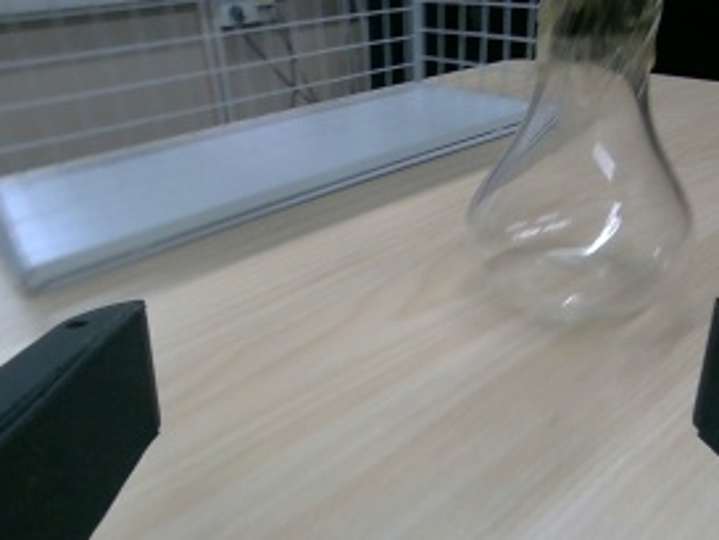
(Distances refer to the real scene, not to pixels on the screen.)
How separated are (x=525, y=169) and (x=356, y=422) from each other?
0.359 ft

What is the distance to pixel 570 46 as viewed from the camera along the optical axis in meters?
0.193

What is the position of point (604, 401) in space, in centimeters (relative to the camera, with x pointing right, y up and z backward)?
(8.2, -4.4, -18.8)

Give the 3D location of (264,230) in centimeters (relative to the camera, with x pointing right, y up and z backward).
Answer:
(-5.3, 2.2, -32.3)

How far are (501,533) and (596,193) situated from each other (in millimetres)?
119

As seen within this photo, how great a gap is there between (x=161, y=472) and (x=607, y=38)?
0.649 ft

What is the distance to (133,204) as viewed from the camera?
345mm

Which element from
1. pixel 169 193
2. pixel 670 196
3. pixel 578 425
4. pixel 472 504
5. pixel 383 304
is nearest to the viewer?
pixel 472 504

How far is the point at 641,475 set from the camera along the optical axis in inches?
6.34

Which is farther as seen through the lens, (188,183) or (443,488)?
(188,183)

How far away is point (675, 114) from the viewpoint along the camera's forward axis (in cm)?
47.8

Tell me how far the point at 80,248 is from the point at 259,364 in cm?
12.8

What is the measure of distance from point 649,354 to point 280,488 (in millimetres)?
141

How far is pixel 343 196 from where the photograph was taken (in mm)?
360

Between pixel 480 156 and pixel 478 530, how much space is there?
30.8 cm

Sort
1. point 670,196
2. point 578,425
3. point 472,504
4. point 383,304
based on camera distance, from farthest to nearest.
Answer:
point 383,304
point 670,196
point 578,425
point 472,504

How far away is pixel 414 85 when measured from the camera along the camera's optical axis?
57.0 centimetres

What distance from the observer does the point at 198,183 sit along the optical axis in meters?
0.366

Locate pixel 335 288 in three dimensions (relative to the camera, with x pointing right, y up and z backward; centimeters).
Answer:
(-1.1, -0.8, -26.2)

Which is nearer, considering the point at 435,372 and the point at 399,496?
the point at 399,496

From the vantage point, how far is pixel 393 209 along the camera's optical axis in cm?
33.6

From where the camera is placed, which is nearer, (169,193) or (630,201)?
(630,201)

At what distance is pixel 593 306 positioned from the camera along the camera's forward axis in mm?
208
